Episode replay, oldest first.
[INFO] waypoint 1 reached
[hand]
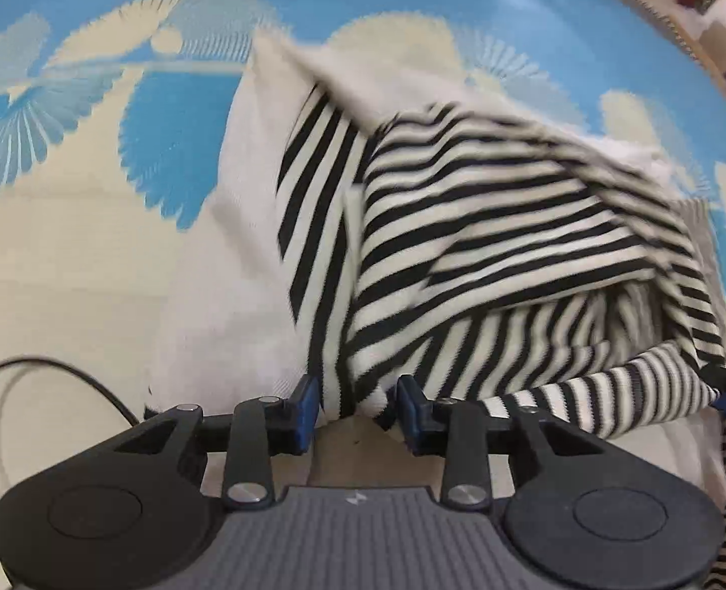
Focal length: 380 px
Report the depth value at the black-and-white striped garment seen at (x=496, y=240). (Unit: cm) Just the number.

19.6

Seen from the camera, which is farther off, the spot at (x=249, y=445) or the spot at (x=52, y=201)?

spot at (x=52, y=201)

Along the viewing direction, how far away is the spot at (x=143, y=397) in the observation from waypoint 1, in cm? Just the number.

18.1

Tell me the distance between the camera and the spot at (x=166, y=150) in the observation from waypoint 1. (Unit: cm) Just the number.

23.5

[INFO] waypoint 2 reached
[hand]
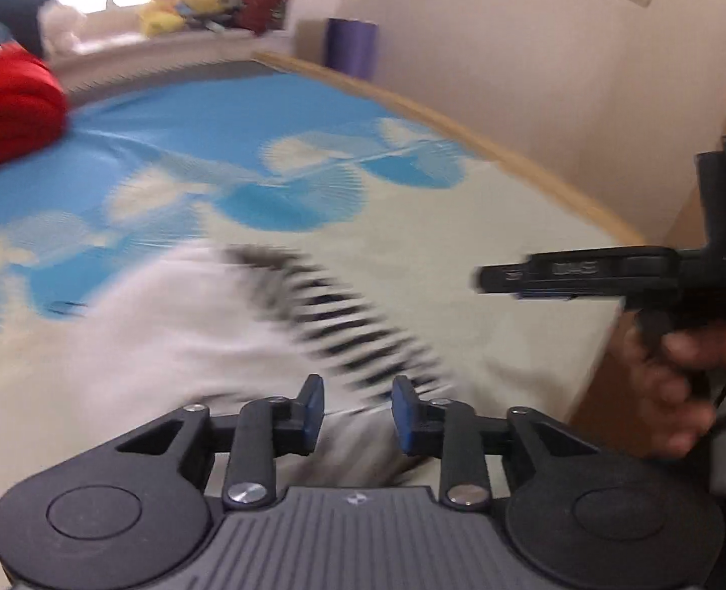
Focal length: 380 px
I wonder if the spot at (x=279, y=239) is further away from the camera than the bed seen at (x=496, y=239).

No.

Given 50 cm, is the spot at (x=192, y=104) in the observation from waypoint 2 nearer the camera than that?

No.

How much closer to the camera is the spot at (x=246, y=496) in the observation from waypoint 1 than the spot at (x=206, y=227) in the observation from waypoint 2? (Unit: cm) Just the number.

47.3

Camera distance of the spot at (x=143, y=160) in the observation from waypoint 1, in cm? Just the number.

23.0

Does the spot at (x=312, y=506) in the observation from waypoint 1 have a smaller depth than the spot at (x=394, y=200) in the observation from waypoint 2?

Yes.

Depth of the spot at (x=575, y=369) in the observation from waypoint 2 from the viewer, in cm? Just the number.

46.8

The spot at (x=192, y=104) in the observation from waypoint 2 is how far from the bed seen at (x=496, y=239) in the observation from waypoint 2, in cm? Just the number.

96.7

